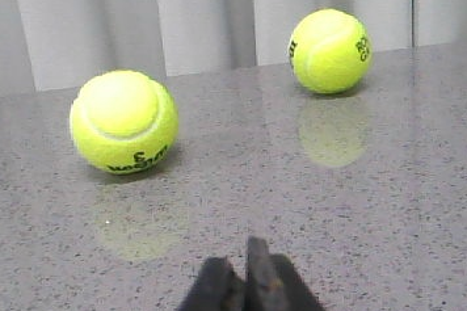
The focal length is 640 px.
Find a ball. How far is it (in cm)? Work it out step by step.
Pixel: (123, 114)
Opposite edges: (71, 134), (174, 109)
Apparent size = √((174 - 71)² + (134 - 109)²) = 106 px
Real size ≈ 7.0 cm
Depth = focal length × real size / apparent size = 640 × 7.0 / 106 = 42.3 cm
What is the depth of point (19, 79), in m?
0.693
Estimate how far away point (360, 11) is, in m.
0.667
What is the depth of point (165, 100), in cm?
43.0
